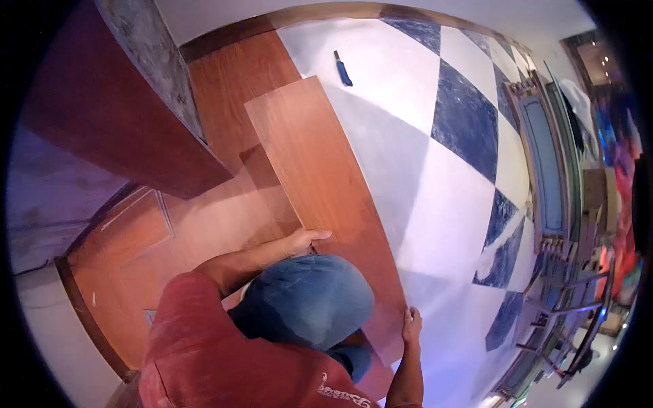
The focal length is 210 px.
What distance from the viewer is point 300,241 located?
1.582ft

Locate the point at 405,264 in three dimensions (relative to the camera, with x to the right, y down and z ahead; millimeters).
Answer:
(341, 259, 870)

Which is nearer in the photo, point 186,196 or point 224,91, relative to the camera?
point 186,196

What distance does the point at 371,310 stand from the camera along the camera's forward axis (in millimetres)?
297

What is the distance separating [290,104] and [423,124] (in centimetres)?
69.2

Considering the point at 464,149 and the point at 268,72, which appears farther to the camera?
the point at 464,149

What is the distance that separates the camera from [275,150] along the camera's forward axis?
17.44 inches

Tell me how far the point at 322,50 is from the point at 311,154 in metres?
0.631

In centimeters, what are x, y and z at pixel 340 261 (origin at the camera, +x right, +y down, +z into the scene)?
(1.9, 8.7, 32.5)

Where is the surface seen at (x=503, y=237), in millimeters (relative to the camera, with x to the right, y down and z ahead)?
(1202, 214, 1063)

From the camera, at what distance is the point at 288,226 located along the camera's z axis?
27.97 inches

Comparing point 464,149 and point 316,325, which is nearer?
point 316,325

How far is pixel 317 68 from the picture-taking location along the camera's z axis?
0.738m

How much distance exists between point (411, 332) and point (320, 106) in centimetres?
75.1

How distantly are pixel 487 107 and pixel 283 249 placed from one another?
1511 mm

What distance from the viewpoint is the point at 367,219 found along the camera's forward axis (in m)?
0.531

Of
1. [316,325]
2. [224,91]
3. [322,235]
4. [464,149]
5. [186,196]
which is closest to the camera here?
[316,325]

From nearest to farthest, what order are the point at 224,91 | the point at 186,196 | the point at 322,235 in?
the point at 322,235, the point at 186,196, the point at 224,91

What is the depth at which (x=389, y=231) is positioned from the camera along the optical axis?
0.833 metres

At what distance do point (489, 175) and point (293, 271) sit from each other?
1.277 meters

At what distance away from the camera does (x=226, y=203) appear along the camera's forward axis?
65.0 centimetres

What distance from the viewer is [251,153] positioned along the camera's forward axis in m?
0.690

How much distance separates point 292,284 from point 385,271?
1.161ft
